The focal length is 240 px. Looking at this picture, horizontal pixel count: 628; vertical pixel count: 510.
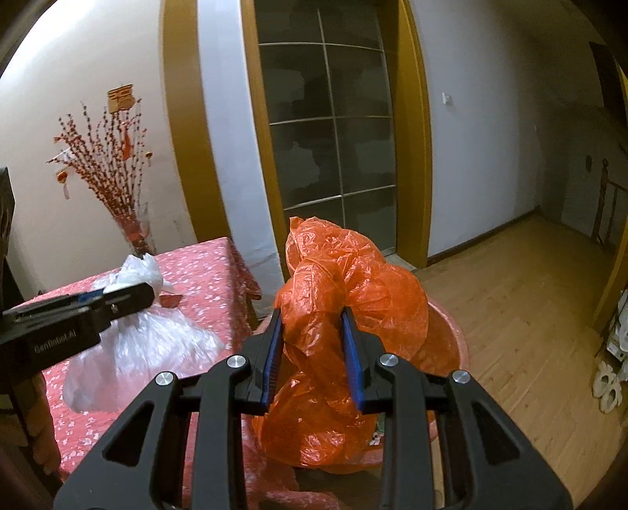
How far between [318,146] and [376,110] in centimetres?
50.3

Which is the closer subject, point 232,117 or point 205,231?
point 232,117

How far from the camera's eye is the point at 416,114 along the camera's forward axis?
1.204m

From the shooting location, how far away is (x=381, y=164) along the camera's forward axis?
1537 mm

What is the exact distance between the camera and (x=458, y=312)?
4.029ft

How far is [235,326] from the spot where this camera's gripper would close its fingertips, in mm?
253

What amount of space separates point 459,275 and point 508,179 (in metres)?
1.279

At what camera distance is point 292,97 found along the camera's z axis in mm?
1158

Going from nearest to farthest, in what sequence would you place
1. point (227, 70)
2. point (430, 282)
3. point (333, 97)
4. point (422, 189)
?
point (227, 70)
point (333, 97)
point (422, 189)
point (430, 282)

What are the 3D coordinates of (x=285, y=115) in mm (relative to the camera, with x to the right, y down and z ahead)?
(-156, -788, 1195)

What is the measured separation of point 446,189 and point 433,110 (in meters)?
0.567

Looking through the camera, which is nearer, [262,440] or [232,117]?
[262,440]

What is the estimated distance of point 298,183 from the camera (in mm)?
1401

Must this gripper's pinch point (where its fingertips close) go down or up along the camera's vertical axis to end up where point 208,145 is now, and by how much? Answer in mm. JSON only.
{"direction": "up", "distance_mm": 495}

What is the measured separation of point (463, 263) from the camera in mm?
1653

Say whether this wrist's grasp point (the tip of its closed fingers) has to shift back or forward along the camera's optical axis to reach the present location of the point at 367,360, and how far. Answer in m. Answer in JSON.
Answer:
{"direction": "back", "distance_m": 0.051}

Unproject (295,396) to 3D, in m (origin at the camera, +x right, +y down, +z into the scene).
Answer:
(-0.008, 0.063, 0.096)

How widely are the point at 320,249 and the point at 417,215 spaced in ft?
5.128

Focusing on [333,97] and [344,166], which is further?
[344,166]

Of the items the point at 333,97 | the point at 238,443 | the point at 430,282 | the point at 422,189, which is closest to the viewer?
the point at 238,443

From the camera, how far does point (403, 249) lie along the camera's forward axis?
5.852 feet

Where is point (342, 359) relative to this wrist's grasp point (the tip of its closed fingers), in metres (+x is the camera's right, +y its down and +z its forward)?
(0.012, 0.010, -0.028)

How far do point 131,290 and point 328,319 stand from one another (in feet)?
0.432

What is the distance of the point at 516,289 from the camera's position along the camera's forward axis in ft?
4.162

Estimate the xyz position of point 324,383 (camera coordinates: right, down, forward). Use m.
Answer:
(0.005, 0.057, 0.097)

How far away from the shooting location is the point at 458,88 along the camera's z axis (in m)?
1.171

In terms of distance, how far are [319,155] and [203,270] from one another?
1135 mm
